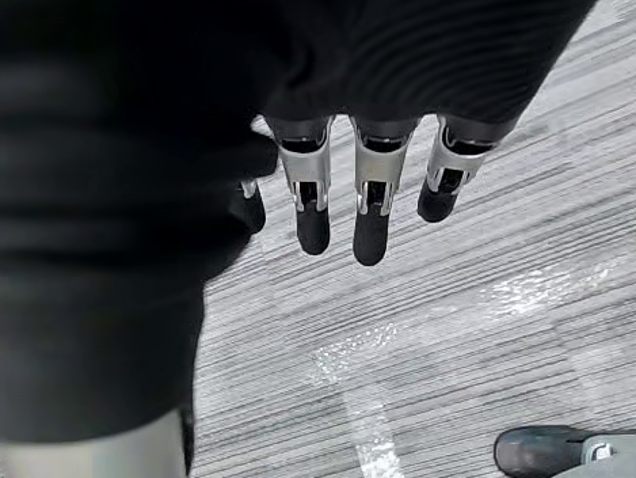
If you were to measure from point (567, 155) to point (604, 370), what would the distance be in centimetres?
28.3

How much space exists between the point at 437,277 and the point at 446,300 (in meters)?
0.03

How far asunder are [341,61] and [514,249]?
0.54 m

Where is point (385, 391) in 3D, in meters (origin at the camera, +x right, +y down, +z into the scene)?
(0.091, 0.207, 0.534)

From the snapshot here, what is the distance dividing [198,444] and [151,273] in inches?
26.24

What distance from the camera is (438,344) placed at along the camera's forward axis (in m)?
0.53

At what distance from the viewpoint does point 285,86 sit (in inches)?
2.51

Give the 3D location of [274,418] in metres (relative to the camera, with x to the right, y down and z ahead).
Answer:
(-0.064, 0.263, 0.581)

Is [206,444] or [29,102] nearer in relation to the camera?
[29,102]

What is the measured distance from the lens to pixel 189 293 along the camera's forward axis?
57 millimetres

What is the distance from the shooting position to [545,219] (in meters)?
0.53

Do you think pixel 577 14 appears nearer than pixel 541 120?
Yes

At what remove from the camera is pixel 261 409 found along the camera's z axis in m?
0.59

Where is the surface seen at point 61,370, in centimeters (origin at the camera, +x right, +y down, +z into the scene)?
(-3.1, 1.6, 5.0)

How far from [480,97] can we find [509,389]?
1.647 ft

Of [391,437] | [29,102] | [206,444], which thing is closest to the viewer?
[29,102]

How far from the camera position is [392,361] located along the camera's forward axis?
0.54 meters

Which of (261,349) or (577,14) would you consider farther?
(261,349)

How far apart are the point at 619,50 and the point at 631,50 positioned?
15 mm

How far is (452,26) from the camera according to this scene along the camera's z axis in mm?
62

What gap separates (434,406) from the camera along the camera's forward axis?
507 mm

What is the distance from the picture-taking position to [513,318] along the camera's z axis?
506 millimetres

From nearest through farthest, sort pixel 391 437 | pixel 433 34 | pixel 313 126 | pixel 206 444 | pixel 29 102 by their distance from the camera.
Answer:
pixel 29 102
pixel 433 34
pixel 313 126
pixel 391 437
pixel 206 444
